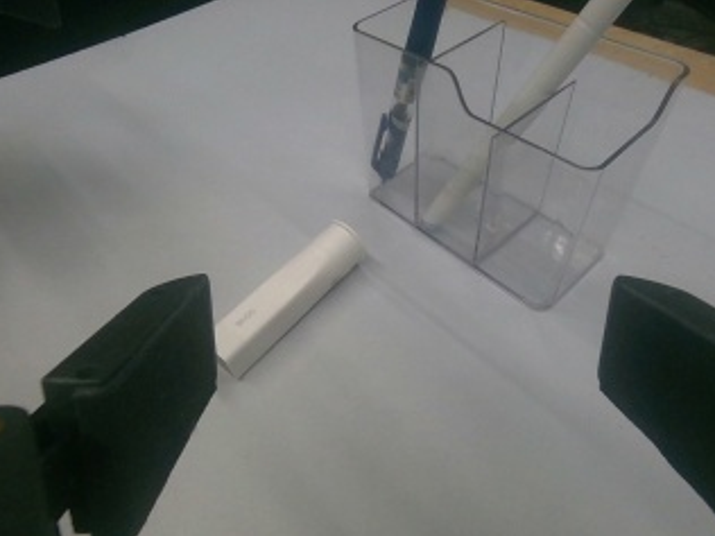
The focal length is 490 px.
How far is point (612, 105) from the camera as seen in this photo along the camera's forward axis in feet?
0.691

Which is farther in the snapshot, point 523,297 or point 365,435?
point 523,297

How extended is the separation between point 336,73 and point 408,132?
7.73 inches

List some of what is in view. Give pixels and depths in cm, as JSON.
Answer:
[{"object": "white pen", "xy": [523, 100], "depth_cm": 21.8}]

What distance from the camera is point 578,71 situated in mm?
215

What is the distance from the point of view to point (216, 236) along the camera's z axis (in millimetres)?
287

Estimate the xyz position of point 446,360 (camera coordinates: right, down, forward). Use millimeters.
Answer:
(41, 42, 224)

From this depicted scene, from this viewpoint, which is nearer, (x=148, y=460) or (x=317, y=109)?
(x=148, y=460)

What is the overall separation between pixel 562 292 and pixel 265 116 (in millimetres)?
246

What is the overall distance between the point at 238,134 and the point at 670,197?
0.920ft

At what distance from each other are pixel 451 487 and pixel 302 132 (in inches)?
10.03

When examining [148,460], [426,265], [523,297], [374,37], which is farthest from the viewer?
[426,265]

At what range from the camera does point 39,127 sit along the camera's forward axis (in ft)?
1.244

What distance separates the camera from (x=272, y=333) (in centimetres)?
22.7

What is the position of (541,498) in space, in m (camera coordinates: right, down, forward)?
(0.069, 0.087, 0.184)

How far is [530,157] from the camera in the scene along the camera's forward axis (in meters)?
0.187

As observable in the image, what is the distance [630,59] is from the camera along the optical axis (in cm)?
19.7

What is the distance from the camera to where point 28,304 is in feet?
0.865
